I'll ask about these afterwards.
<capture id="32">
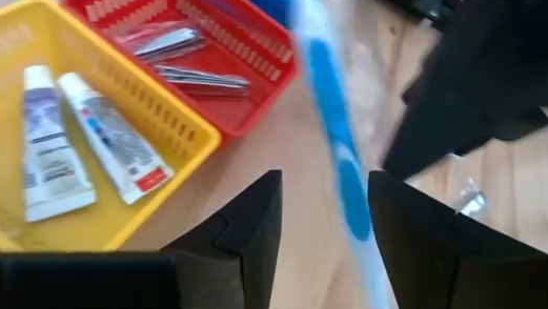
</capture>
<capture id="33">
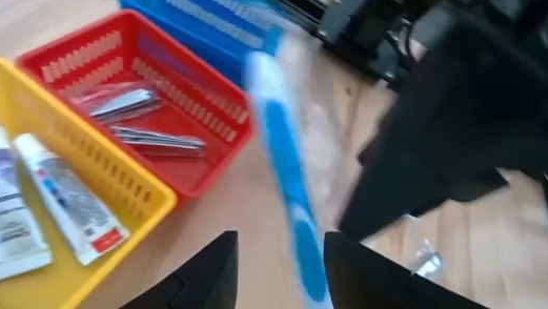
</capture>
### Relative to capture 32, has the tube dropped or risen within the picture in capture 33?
dropped

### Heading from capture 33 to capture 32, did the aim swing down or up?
down

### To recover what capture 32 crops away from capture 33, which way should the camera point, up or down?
up

